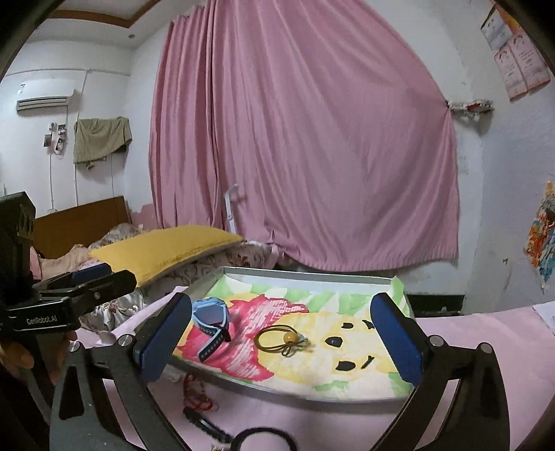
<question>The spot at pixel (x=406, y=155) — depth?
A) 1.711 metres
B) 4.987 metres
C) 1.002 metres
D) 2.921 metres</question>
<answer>C)</answer>
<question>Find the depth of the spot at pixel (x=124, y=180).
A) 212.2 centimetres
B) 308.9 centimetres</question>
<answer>A)</answer>
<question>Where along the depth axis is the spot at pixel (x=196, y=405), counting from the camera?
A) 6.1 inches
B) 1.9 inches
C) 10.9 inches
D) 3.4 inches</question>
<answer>A)</answer>
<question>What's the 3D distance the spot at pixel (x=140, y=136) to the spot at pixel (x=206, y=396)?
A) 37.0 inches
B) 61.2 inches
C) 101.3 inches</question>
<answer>C)</answer>
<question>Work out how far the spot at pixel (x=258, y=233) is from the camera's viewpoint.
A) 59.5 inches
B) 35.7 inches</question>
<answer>A)</answer>
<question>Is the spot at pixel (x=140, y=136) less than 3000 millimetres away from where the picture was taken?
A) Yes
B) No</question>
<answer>A)</answer>
